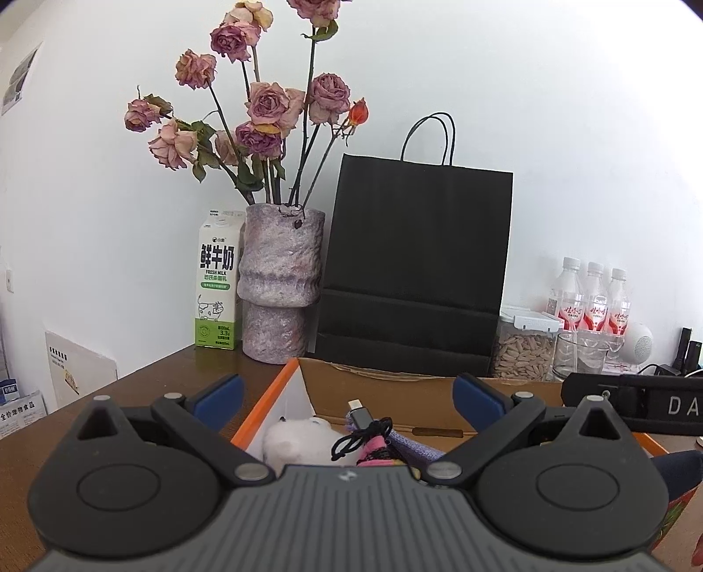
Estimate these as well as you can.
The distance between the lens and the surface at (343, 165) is 456mm.
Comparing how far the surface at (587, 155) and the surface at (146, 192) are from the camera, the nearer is the surface at (587, 155).
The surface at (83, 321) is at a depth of 708mm.
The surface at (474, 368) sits 442mm from the camera.
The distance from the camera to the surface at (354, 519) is 46mm.
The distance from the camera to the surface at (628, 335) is 461mm.
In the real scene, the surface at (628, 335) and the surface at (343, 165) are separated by 612mm, point to point.
